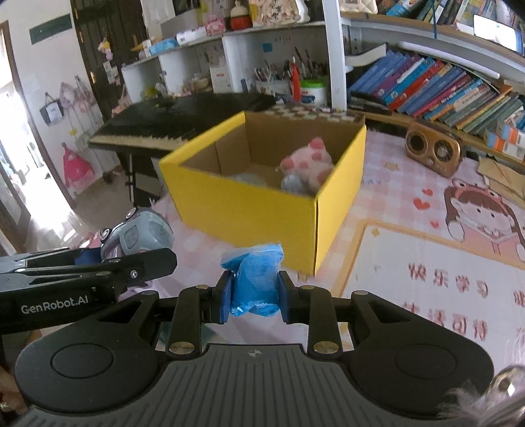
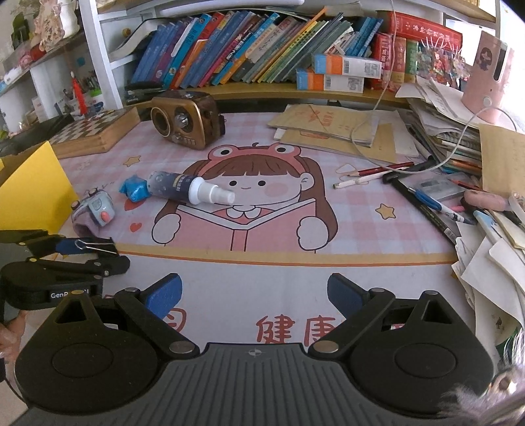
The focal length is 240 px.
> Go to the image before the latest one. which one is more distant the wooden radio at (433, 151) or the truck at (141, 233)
The wooden radio.
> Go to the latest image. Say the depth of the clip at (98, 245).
8.8 inches.
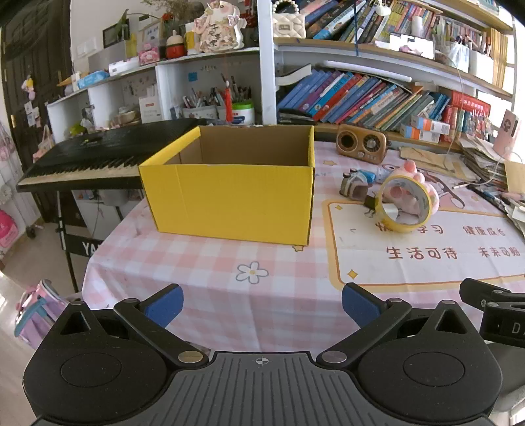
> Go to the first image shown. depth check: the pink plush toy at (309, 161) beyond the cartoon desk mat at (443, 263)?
Yes.
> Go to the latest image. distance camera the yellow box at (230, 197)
12.1 inches.
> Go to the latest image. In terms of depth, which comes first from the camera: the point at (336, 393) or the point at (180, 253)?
The point at (336, 393).
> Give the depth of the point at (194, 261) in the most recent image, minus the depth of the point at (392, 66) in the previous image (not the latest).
-3.4 inches.
